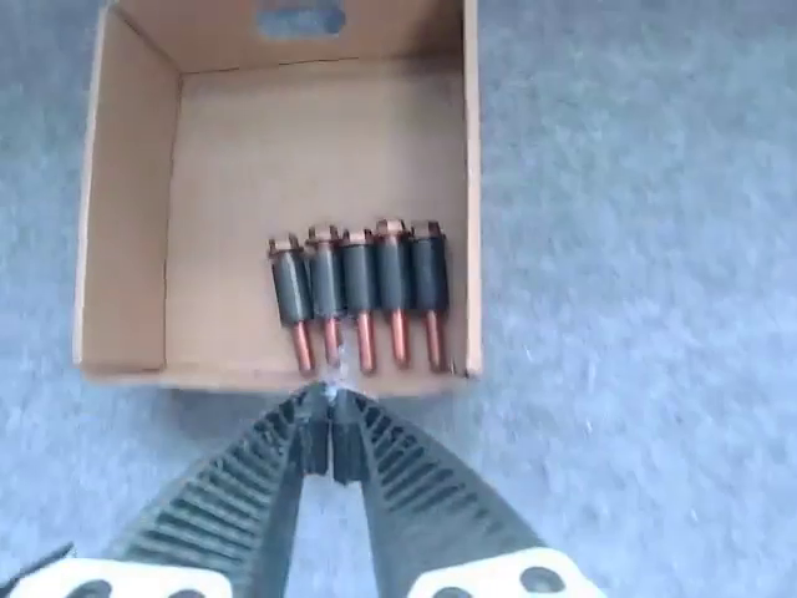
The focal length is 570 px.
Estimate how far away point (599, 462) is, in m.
0.278
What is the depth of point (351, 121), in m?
0.326
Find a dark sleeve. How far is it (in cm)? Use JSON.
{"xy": [394, 275], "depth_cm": 29.2}
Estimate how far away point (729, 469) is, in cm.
26.6
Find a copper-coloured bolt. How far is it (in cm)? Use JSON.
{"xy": [400, 338], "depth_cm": 29.6}
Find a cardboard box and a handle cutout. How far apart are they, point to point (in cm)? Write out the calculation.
Cardboard box: at (125, 223), depth ≈ 29.1 cm
Handle cutout: at (299, 19), depth ≈ 31.0 cm
Difference across the image ≈ 14.2 cm
Depth difference = 31.0 − 29.1 = 1.9 cm
Straight-line distance = √(difference across the image² + depth difference²) = √(14.2² + 1.9²) = 14.3 cm
